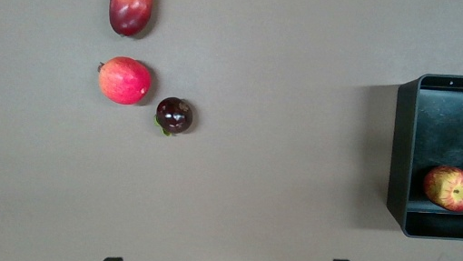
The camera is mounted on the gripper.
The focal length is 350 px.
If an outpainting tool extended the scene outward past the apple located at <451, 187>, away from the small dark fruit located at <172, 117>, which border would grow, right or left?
right
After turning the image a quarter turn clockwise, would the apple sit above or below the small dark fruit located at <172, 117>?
below
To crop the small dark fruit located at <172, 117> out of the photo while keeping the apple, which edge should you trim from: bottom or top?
top
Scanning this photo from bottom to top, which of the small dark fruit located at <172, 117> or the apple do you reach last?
the small dark fruit
